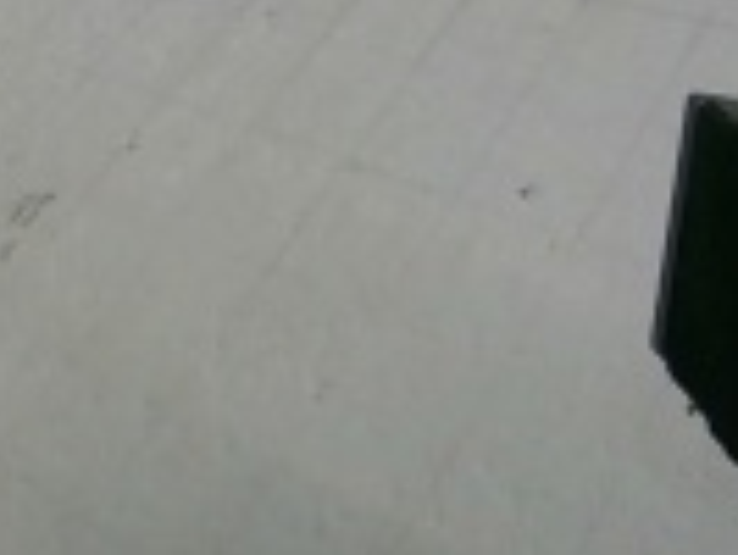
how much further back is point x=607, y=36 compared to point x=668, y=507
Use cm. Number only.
4.8
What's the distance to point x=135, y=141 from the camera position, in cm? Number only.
21.1
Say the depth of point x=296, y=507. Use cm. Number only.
16.6
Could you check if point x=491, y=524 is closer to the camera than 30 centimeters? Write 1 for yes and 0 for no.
1
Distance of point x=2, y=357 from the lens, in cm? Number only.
18.7
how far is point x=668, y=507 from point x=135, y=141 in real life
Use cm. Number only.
10.5
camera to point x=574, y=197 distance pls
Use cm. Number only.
18.9
